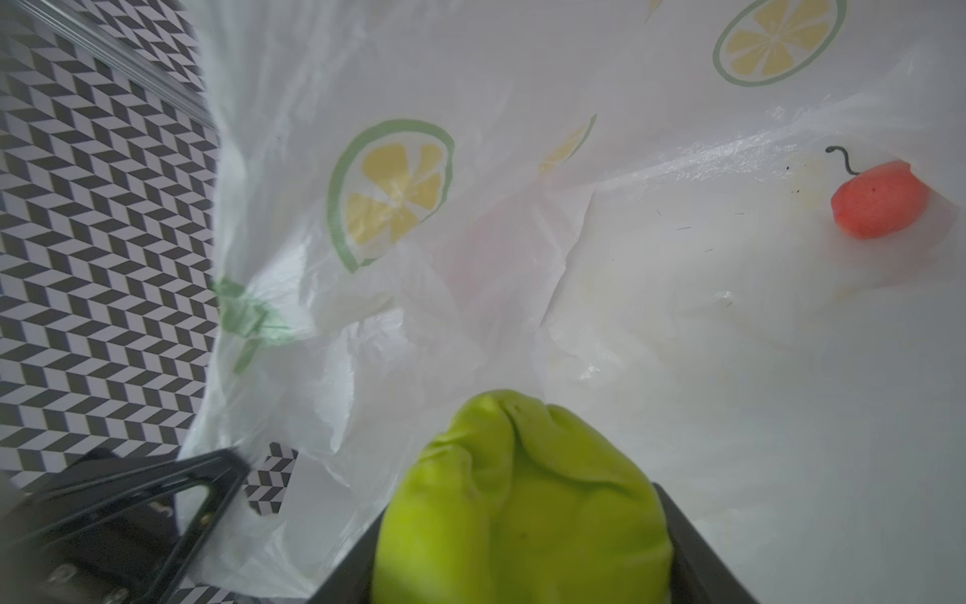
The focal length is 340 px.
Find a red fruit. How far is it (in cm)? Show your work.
Location: (880, 202)
Endpoints: (865, 171), (895, 231)
Apparent span = √((895 − 865)² + (231 − 171)²) = 67 px
Actual span ≈ 4.0 cm
Distance = focal length × actual span / apparent span = 340 × 4.0 / 67 = 20.3 cm
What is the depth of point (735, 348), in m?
0.24
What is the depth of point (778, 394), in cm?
21.8
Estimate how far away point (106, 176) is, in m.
0.54
